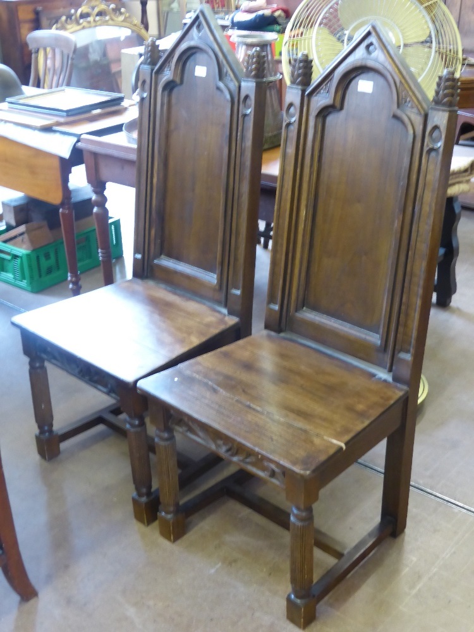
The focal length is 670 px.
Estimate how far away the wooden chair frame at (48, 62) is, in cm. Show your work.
Edges: (51, 29), (51, 89)
Real span ≈ 30.0 cm
Span in the image = 89 - 29 = 60 px
Depth = focal length * real span / span in the image = 670 * 30.0 / 60 = 335.0 cm
